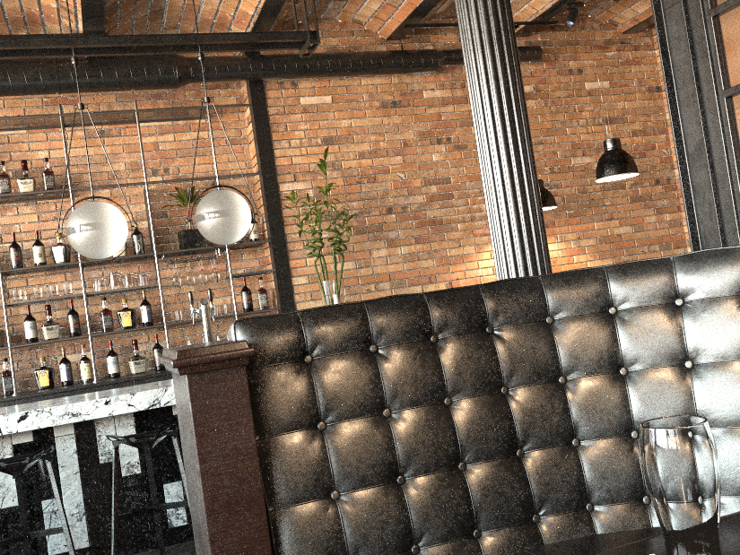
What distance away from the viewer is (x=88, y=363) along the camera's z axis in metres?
6.24

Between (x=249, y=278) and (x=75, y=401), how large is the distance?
270cm

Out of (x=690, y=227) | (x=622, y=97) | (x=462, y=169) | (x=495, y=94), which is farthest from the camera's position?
(x=622, y=97)

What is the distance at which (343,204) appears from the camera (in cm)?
682

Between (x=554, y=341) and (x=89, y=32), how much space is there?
493 centimetres

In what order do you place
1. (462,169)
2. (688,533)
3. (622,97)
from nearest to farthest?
(688,533) → (462,169) → (622,97)

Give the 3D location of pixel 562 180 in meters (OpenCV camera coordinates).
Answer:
(1.84, -0.92, 7.54)

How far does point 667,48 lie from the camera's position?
313 cm

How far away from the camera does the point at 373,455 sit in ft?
6.68

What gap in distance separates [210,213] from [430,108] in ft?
10.0

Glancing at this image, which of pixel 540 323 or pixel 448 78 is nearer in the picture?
pixel 540 323

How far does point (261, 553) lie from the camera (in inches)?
73.8

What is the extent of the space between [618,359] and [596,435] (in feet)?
0.73

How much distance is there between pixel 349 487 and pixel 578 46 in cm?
668

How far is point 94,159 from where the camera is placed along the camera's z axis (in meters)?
6.60

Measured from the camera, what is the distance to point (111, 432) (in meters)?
4.47

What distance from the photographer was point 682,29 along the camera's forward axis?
3045 millimetres

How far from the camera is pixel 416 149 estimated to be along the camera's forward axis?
7.09m

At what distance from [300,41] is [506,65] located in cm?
269

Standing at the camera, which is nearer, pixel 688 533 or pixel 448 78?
pixel 688 533

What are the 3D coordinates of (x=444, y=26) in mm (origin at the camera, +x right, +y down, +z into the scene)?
(636, -2143, 6757)

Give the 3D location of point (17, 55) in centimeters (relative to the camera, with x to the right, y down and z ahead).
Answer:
(-206, -130, 467)

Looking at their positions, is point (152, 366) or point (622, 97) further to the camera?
point (622, 97)
